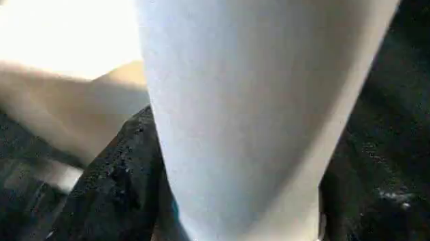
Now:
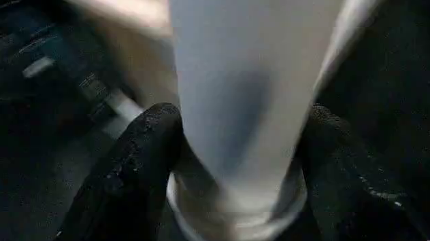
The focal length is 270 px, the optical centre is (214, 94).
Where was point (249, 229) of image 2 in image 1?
out of view
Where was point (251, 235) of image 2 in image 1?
out of view
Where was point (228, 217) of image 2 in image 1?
out of view
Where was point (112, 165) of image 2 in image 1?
on the gripper
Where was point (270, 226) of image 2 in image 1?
out of view
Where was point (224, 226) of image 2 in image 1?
out of view
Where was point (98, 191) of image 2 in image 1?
on the gripper
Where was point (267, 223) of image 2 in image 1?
out of view
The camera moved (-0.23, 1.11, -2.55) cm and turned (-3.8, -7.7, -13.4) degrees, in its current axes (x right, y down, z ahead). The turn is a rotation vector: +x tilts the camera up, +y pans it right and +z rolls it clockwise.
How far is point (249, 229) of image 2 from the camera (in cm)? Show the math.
Same point in image 1: out of view, so can't triangulate
Depth: about 9.4 cm
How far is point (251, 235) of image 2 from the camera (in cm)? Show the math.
Same point in image 1: out of view, so can't triangulate
Depth: about 9.4 cm
